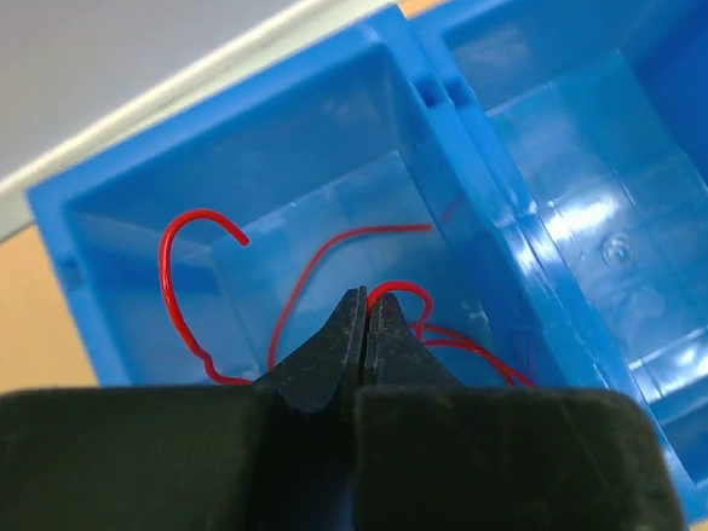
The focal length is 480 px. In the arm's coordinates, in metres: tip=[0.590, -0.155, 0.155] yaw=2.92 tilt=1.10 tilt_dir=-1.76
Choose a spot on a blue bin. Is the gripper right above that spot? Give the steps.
Blue bin: pixel (609, 74)
Spot straight below the gripper: (393, 320)
Gap right in the image ≈ 0.132 m
Gap up in the image ≈ 0.147 m
Image right, in the arm's axes = (cos(yaw), sin(yaw)) = (cos(2.92), sin(2.92)) = (-0.976, 0.220)
Image up, in the arm's axes = (-sin(yaw), cos(yaw)) = (-0.220, -0.976)
Move = gap right × image right + gap up × image up = 0.132 × (-0.976, 0.220) + 0.147 × (-0.220, -0.976) = (-0.161, -0.114) m
New position = tip + move = (0.590, -0.155) + (-0.161, -0.114) = (0.429, -0.269) m
Length of the move = √((-0.161)² + (-0.114)²) = 0.197 m
Lined up (within 0.02 m)? 0.197 ≥ 0.02, so no
